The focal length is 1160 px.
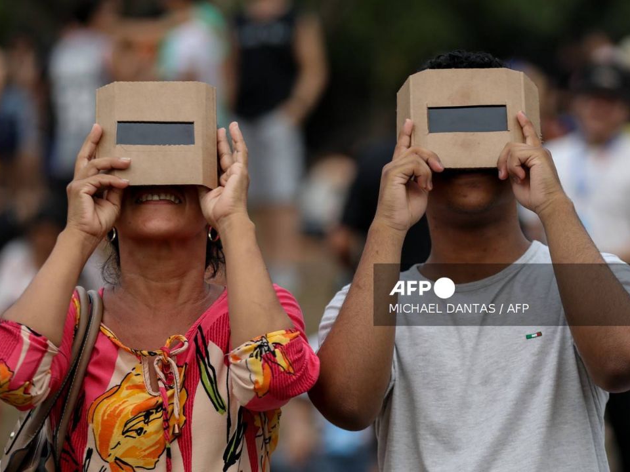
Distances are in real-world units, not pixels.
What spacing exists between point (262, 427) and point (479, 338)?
2.01ft

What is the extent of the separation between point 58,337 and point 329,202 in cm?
969

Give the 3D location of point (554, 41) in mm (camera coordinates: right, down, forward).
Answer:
(3675, -2990, 17839)

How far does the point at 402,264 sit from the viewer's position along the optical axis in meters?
4.96

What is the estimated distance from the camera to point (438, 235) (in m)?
3.13

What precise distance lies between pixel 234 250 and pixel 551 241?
31.6 inches

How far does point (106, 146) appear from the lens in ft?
10.3

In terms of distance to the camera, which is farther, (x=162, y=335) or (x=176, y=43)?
(x=176, y=43)

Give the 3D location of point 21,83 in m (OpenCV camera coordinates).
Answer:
(-2.90, -1.51, 11.56)

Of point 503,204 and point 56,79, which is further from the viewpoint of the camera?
point 56,79

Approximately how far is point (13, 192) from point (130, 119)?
28.0 feet

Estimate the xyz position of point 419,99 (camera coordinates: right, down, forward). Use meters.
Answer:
(0.28, -0.37, 3.15)

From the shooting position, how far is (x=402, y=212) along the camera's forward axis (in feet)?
9.95

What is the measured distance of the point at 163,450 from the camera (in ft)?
9.55

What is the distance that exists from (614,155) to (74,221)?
149 inches

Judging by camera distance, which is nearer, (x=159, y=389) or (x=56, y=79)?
(x=159, y=389)

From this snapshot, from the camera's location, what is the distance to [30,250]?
24.5 feet

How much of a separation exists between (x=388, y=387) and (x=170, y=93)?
0.98m

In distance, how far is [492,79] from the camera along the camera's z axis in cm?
312

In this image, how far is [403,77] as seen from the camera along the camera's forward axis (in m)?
17.6

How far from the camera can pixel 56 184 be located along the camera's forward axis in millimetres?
9234
